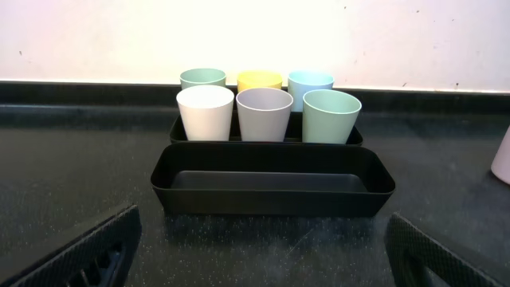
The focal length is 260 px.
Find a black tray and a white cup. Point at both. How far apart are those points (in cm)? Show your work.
Black tray: pixel (311, 179), depth ≈ 33.2 cm
White cup: pixel (204, 100), depth ≈ 36.1 cm
Gap across the image ≈ 17.7 cm
Depth gap = 36.1 − 33.2 = 2.9 cm
Straight-line distance = √(gap across the image² + depth gap²) = √(17.7² + 2.9²) = 17.9 cm
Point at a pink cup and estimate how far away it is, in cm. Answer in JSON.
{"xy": [500, 167], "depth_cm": 34.3}
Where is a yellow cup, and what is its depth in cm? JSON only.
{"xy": [247, 82], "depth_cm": 38.2}
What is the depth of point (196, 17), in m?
0.417
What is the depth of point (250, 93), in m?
0.346
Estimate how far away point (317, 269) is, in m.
0.233
